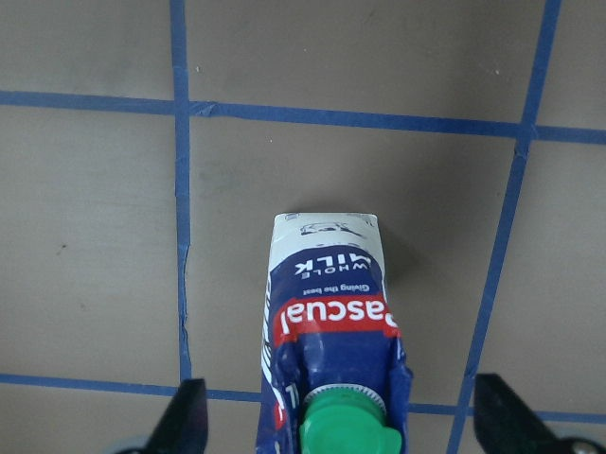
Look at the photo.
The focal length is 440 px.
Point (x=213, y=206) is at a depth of 324 mm.
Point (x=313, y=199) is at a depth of 320 mm.
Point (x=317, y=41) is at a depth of 285 mm.
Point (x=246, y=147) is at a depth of 309 mm.
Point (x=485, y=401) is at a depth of 136 mm.
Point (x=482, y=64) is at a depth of 287 mm.
